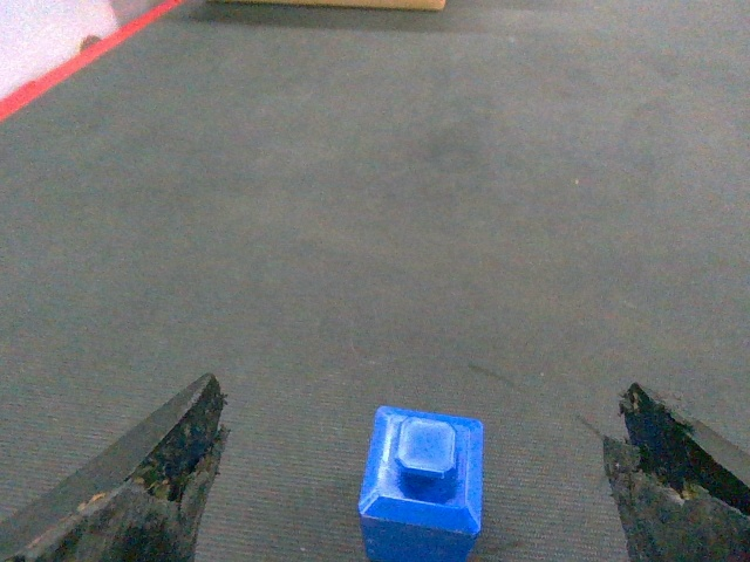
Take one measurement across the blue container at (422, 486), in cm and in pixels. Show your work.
True span ≈ 4.4 cm
Edges: (363, 483), (480, 489)
Span in pixels = √((480 - 363)² + (489 - 483)²) = 117 px
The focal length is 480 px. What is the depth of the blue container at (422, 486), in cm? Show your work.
Distance = focal length · true span / span in pixels = 480 · 4.4 / 117 = 18.1 cm
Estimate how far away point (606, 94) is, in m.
0.603
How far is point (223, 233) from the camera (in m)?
0.403
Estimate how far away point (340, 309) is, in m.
0.339
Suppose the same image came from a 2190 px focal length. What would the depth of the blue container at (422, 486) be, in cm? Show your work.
Distance = focal length · true span / span in pixels = 2190 · 4.4 / 117 = 82.4 cm
